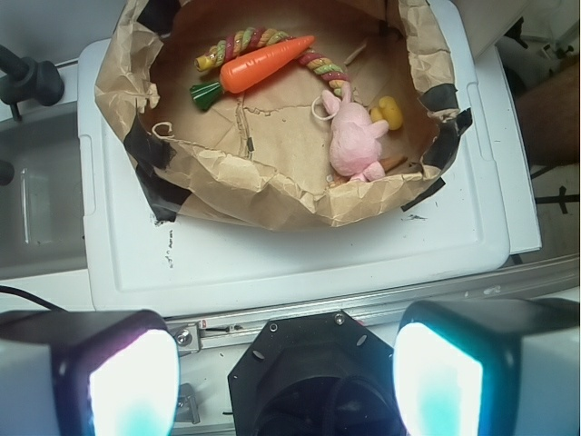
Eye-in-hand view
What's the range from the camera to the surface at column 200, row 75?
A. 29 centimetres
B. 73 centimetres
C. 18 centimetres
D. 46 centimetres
A
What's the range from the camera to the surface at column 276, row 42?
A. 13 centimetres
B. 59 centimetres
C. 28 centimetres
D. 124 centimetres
C
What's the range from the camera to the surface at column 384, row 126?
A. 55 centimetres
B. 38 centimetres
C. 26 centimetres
C
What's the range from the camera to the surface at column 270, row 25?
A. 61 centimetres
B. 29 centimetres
B
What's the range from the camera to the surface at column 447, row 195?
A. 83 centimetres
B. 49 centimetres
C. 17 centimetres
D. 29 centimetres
D
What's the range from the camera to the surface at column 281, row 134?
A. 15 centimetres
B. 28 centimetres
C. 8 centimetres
B
